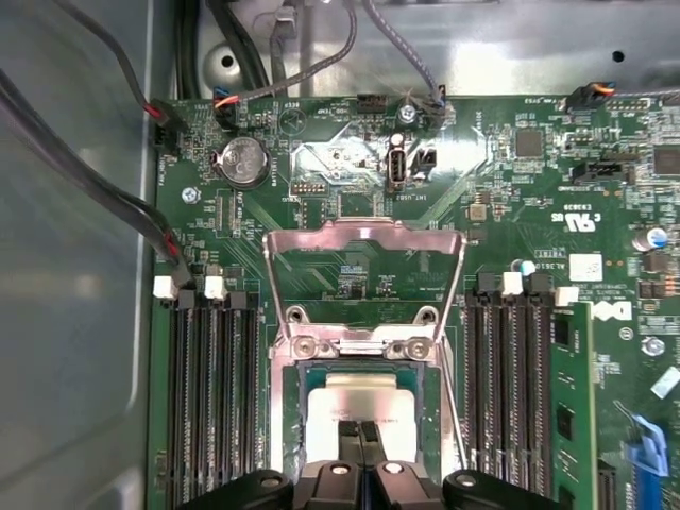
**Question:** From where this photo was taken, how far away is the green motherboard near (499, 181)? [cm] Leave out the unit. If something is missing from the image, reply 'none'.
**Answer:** 18.0

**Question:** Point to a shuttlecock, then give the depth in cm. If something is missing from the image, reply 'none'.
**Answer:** none

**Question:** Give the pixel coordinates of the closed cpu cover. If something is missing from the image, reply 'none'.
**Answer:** none

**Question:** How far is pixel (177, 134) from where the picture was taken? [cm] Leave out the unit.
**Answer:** 18.6

